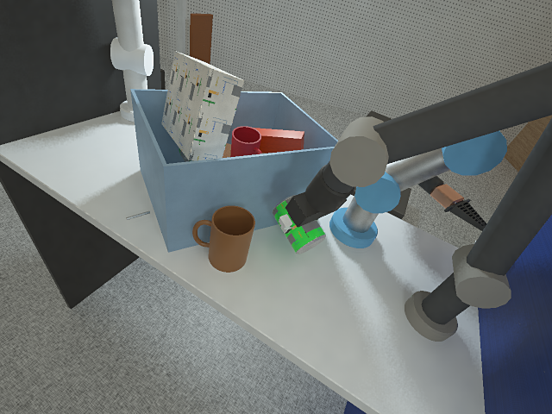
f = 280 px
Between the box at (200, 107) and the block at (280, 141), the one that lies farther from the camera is the block.
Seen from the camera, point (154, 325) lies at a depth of 123.9 centimeters.
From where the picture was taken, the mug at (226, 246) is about 52.5 centimeters away.
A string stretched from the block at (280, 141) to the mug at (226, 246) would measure 30.0 centimeters.
